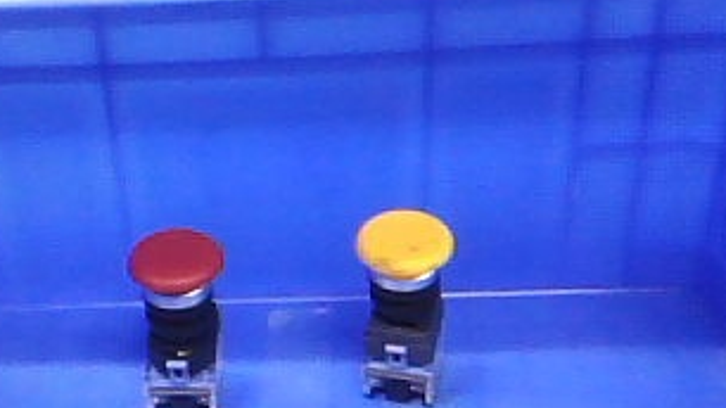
**Question:** Ignore everything else; how wide is the red button at (179, 259)?
**Answer:** 1.5 inches.

**Question:** For my lab report, what is the width of the yellow button at (402, 243)?
**Answer:** 1.5 inches.

**Question:** How much is the distance from the red button at (179, 259) to the yellow button at (402, 243)?
**Answer:** 3.4 inches.

